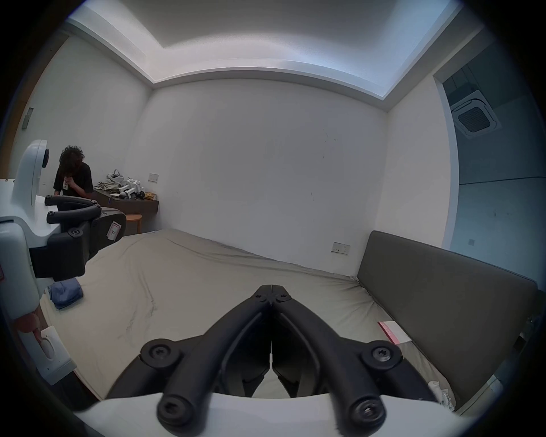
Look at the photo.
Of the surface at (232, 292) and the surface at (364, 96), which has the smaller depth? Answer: the surface at (232, 292)
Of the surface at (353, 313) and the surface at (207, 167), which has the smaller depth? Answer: the surface at (353, 313)
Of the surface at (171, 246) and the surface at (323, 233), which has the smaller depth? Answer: the surface at (171, 246)
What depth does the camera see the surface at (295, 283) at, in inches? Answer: around 42.5 inches
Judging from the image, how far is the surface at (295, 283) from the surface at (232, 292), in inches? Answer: around 18.9 inches
